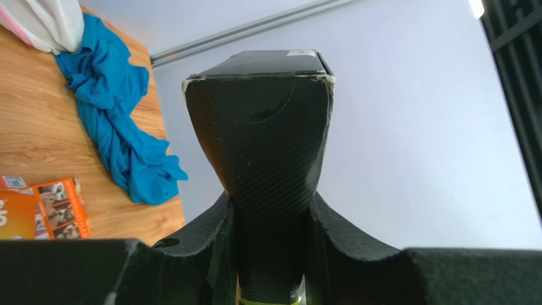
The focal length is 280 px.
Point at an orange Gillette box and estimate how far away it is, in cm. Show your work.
Location: (66, 223)
Edge pixels: (42, 215), (83, 205)
Size in the image = √((83 − 42)² + (215 − 205)²) = 42 px
Physical size ≈ 5.9 cm
Distance = focal length × physical size / size in the image = 280 × 5.9 / 42 = 39.3 cm
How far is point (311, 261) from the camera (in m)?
0.105
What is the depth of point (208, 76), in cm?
8.2
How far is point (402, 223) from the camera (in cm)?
76.2
